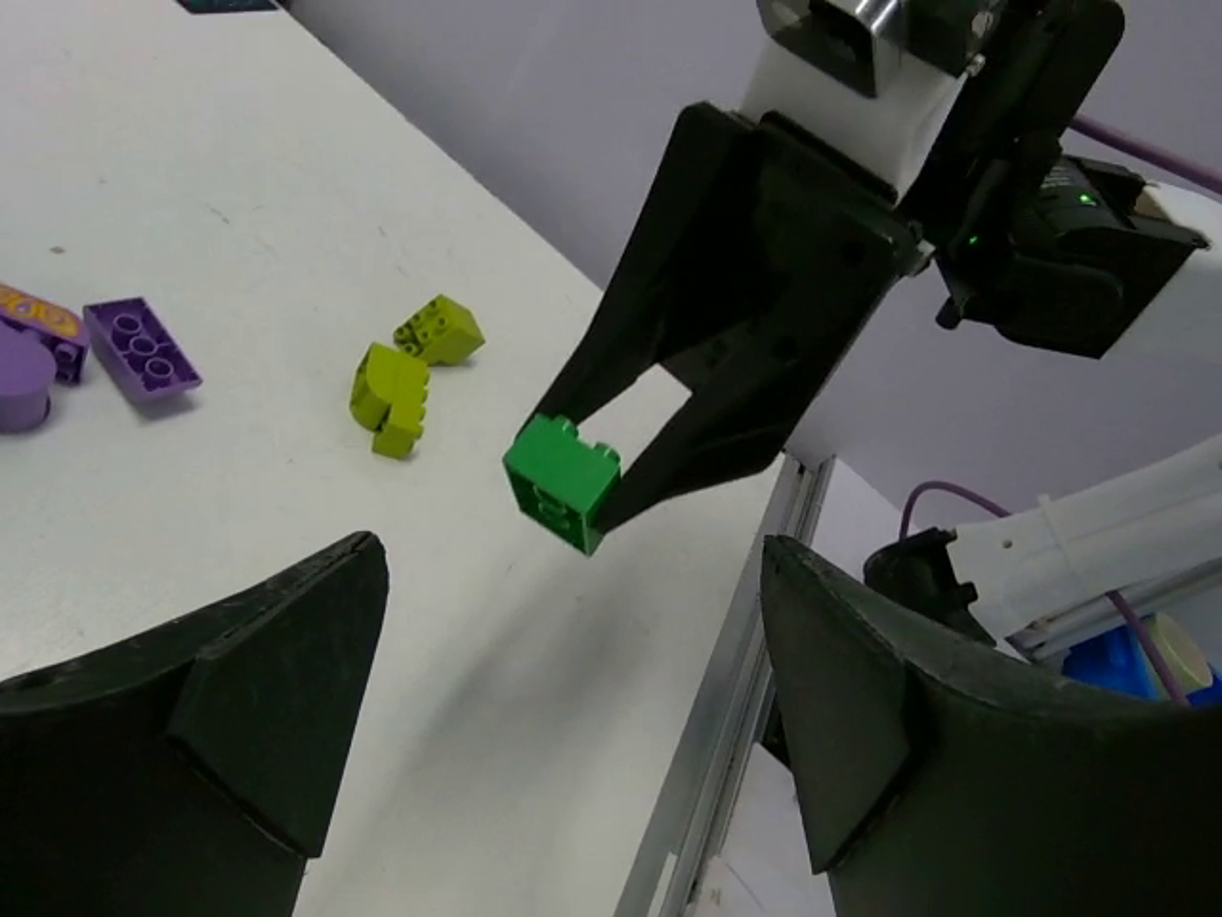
[request] Would the purple brick at 138,352 appear on the left or right if this photo were shown unmirrored?
[reply] left
[request] Which way should the purple brick at 138,352 be pushed to move it toward the middle of the photo, right or left?
[reply] right
